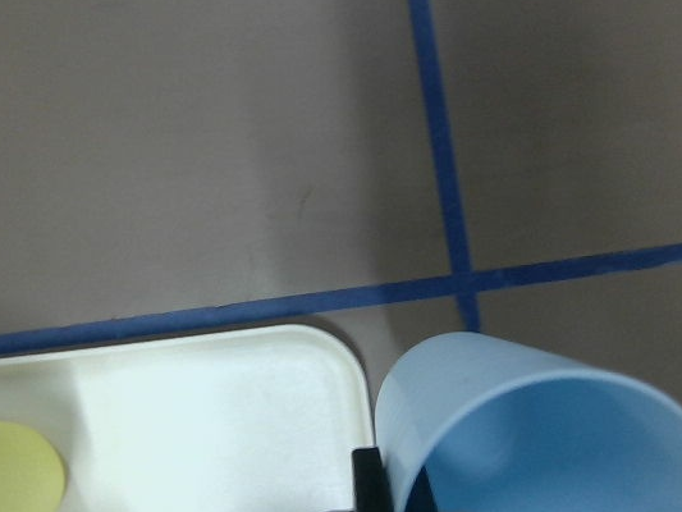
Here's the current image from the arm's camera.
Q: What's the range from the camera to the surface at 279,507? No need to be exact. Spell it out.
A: Twenty-nine centimetres
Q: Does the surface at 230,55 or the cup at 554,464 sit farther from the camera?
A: The surface at 230,55
